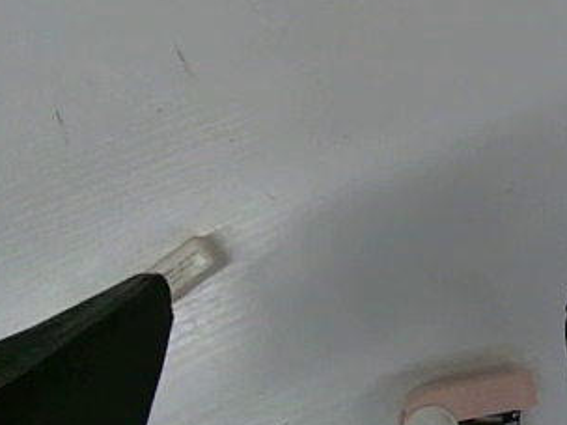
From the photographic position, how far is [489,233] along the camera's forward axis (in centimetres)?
35.0

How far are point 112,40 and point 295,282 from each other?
144mm

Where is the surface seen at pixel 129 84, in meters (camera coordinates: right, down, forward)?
(-0.071, -0.060, 0.361)

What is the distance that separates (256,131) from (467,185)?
10.5 cm

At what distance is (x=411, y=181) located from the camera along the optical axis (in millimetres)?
353

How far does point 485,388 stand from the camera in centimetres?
32.4

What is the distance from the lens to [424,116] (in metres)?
0.35

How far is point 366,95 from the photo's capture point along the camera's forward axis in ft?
1.17

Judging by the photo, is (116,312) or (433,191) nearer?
(116,312)

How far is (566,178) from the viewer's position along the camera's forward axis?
350 millimetres

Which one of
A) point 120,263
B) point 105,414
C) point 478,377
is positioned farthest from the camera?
point 120,263

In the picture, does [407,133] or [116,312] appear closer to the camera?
[116,312]

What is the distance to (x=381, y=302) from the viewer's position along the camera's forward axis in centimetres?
34.9

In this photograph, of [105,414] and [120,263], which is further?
[120,263]

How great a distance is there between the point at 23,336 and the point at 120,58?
266mm

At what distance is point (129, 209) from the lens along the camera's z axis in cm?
35.7

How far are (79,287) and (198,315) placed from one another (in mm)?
56

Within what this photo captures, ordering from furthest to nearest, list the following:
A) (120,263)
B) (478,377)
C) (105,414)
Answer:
(120,263)
(478,377)
(105,414)

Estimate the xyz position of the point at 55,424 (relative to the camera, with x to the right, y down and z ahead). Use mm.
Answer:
(-31, 30, 108)

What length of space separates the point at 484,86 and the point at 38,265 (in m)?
0.23

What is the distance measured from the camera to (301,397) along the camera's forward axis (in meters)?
0.35

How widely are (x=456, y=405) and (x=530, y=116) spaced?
0.15 meters

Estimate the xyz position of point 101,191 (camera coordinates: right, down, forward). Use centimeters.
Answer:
(-8.3, -1.0, 35.8)
